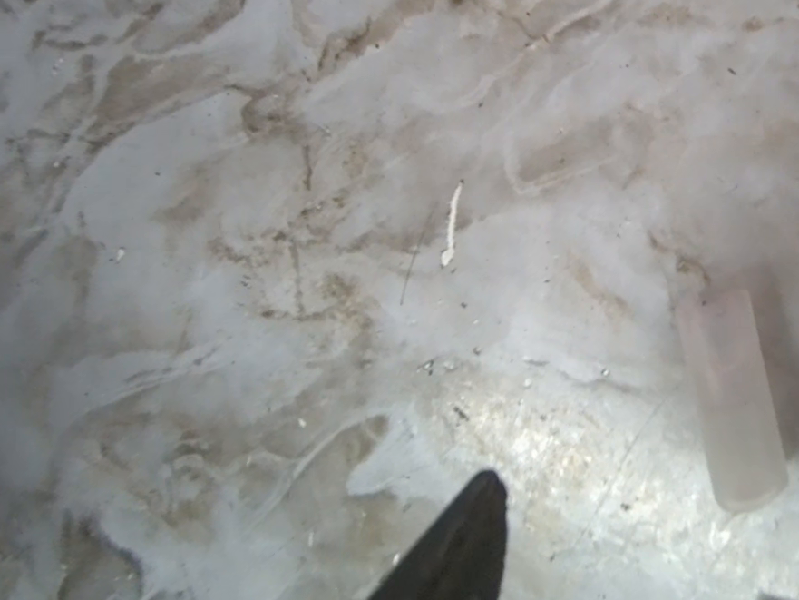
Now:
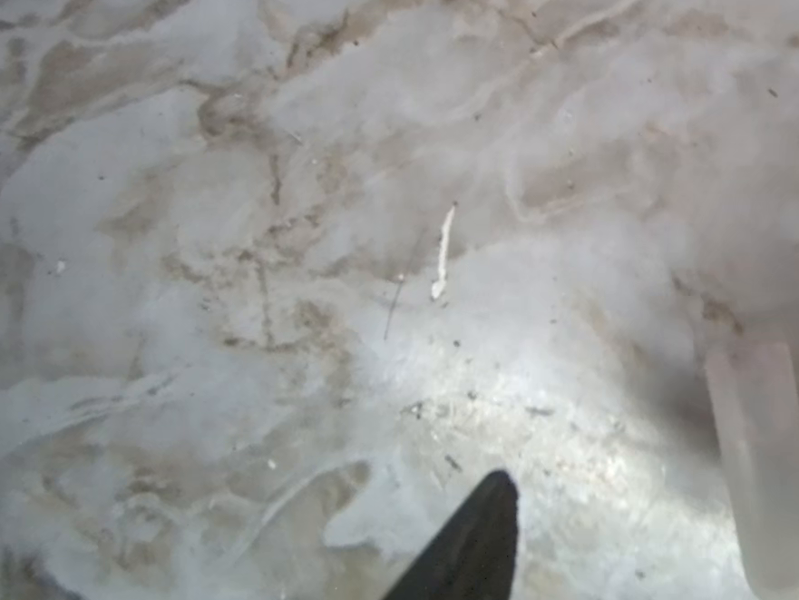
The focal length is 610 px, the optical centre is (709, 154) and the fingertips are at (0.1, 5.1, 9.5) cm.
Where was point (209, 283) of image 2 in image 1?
[249, 262]
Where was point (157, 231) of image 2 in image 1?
[204, 219]
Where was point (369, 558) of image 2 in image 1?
[387, 504]
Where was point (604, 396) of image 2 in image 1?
[591, 345]
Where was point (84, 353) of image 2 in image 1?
[139, 330]
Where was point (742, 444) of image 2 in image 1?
[712, 381]
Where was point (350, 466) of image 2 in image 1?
[370, 420]
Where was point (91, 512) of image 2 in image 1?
[142, 474]
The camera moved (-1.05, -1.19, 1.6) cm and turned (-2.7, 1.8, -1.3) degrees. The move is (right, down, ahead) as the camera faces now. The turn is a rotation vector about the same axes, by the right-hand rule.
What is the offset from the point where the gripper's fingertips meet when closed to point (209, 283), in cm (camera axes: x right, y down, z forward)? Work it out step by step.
Match in image 1: (249, 262)
Lens distortion: small
With the camera's turn undone = (249, 262) rotated by (2.7, -1.8, 1.3) degrees = (219, 224)
Parallax in y = 224 − 283 = -59 px
Pixels from centre = 224 − 154 = 70 px
Depth = (focal length × move down − pixels from centre × move ahead) / parallax = (610 × (-1.19) − 70 × 1.6) / (-59) = (-725.9 − 112) / (-59) = -837.9 / (-59) = 14.2 cm
Right of the camera ≈ -11.7 cm
Down from the camera ≈ 2.8 cm
From the fingertips = (right, down, depth) − fingertips = (-11.7, 2.8, 14.2) − (0.1, 5.1, 9.5) = (-11.8, -2.3, 4.7) cm
Would the fingertips close on that exact spot? no
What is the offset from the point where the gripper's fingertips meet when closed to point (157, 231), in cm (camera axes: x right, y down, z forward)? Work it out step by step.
Match in image 1: (204, 219)
Lens distortion: small
With the camera's turn undone = (204, 219) rotated by (2.7, -1.8, 1.3) degrees = (172, 179)
Parallax in y = 179 − 231 = -52 px
Pixels from centre = 179 − 154 = 25 px
Depth = (focal length × move down − pixels from centre × move ahead) / parallax = (610 × (-1.19) − 25 × 1.6) / (-52) = (-725.9 − 40) / (-52) = -765.9 / (-52) = 14.7 cm
Right of the camera ≈ -13.3 cm
Down from the camera ≈ 1.7 cm
From the fingertips = (right, down, depth) − fingertips = (-13.3, 1.7, 14.7) − (0.1, 5.1, 9.5) = (-13.4, -3.4, 5.2) cm
Would the fingertips close on that exact spot? no
